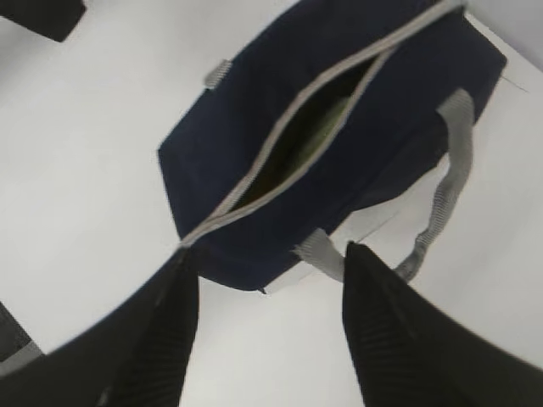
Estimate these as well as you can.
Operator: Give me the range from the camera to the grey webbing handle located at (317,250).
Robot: Approx. 23.2 cm
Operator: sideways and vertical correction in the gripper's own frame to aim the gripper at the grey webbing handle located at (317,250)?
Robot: Right: 2.8 cm / down: 5.4 cm
